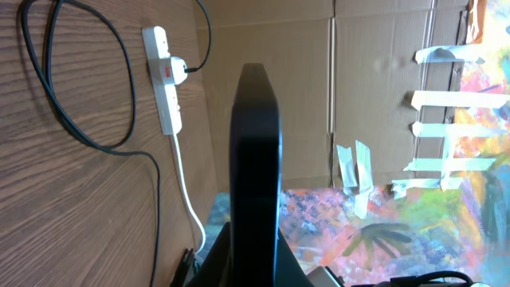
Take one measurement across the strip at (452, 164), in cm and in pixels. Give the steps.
Physical span: about 29.6 cm
Endpoints: (409, 164), (491, 164)
Span in the image = 491 - 409 = 82 px
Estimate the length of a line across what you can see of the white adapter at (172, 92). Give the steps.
Physical span: about 20.6 cm
Endpoints: (159, 26), (180, 129)
Span in the image = sqrt((180 - 159)^2 + (129 - 26)^2) = 105 px
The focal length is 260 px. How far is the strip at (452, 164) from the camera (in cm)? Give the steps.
Distance from the camera = focal length * physical span / span in the image = 260 * 29.6 / 82 = 93.9 cm
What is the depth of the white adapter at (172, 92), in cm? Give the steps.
Distance from the camera = focal length * physical span / span in the image = 260 * 20.6 / 105 = 51.0 cm
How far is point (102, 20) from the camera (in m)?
0.35
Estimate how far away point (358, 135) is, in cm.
92.1
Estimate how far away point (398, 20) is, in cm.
80.8
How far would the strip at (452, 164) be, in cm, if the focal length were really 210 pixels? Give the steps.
Distance from the camera = focal length * physical span / span in the image = 210 * 29.6 / 82 = 75.8 cm
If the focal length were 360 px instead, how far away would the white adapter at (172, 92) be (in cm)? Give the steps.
Distance from the camera = focal length * physical span / span in the image = 360 * 20.6 / 105 = 70.6 cm
